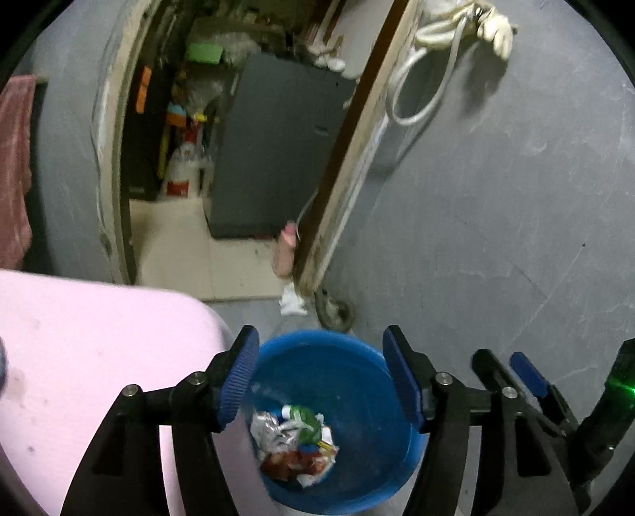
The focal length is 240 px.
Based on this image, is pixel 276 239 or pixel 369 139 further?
pixel 276 239

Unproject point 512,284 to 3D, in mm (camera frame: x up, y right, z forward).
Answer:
(-38, 424, 407)

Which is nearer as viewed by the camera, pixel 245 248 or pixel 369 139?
pixel 369 139

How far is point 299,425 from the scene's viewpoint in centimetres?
41.3

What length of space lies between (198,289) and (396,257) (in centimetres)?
70.3

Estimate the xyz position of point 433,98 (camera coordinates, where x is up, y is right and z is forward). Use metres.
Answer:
(0.469, 0.316, 0.499)

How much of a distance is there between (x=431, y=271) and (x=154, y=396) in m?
0.66

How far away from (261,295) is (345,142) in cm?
62.6

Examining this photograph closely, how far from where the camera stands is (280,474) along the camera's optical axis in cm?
32.5

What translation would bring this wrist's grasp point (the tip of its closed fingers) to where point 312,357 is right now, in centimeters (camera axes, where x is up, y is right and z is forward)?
(-11.0, -1.1, 24.3)

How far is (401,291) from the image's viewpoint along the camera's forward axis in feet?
2.32

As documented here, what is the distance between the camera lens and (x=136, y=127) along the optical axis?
852 millimetres

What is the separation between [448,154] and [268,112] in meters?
0.67

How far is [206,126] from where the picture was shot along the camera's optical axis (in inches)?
47.03

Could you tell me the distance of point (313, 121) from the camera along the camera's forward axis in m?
0.90

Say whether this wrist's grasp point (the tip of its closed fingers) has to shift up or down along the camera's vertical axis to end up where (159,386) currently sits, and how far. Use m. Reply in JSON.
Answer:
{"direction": "down", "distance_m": 0.046}

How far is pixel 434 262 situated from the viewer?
1.973 feet

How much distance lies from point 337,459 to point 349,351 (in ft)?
0.89

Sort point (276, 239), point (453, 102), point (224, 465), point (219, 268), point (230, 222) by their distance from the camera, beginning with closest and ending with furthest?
point (224, 465)
point (453, 102)
point (219, 268)
point (230, 222)
point (276, 239)

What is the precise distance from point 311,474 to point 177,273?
82.6cm

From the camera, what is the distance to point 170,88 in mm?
829

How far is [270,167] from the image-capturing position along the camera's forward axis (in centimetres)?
95.6

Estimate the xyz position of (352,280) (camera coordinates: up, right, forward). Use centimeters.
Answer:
(-4.9, 12.5, 91.4)

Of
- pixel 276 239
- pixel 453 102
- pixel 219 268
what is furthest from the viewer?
pixel 276 239

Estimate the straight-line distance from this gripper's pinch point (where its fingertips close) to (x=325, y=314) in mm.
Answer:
785

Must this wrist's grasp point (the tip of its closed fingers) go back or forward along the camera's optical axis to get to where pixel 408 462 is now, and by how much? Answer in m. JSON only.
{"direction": "forward", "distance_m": 0.094}

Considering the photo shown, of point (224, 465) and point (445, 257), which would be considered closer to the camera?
point (224, 465)
